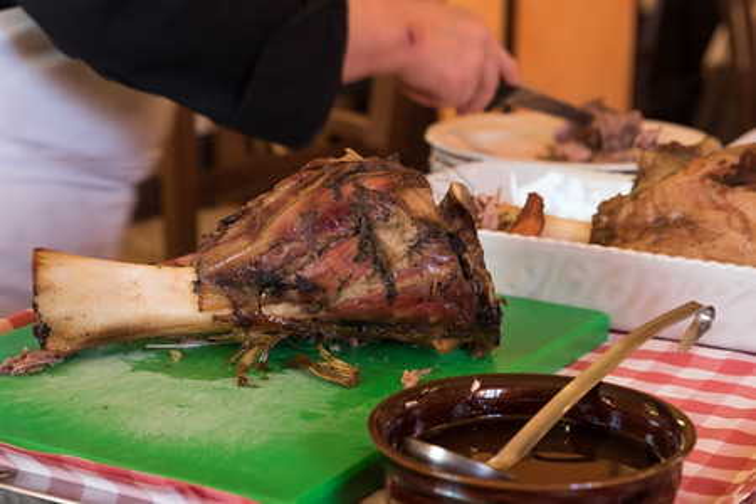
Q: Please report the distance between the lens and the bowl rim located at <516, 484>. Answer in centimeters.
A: Close to 87.7cm.
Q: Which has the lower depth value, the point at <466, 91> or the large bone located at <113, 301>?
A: It's the large bone located at <113, 301>.
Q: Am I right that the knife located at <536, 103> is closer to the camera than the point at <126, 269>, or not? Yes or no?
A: No
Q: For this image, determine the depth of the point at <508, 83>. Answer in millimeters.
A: 1707mm, roughly.
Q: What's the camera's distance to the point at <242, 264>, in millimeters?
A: 1096mm.
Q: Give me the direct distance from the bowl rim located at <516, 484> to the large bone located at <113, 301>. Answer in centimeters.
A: approx 32.8cm
